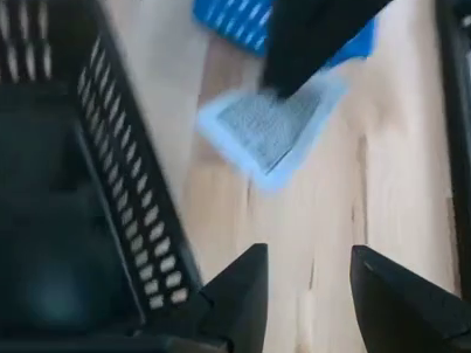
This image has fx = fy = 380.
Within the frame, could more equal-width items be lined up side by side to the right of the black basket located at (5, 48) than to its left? Yes
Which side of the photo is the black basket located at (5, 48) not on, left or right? Right
